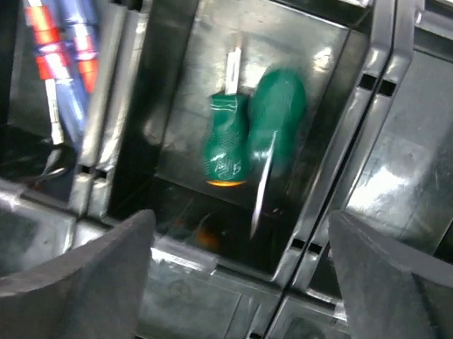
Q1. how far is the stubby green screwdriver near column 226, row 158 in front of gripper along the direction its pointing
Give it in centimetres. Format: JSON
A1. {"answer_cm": 6.7}

